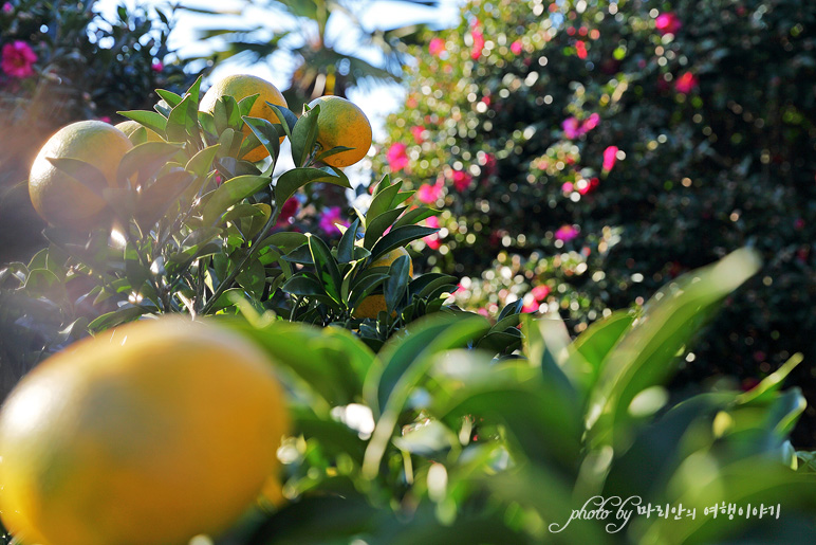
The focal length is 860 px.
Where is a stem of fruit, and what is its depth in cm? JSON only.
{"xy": [243, 261], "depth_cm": 61.6}
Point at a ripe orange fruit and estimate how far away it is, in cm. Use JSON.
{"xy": [66, 187], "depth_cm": 52.9}
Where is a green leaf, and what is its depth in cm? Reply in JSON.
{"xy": [662, 338], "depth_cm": 32.4}
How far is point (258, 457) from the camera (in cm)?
33.3
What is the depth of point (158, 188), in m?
0.53
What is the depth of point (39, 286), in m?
0.64
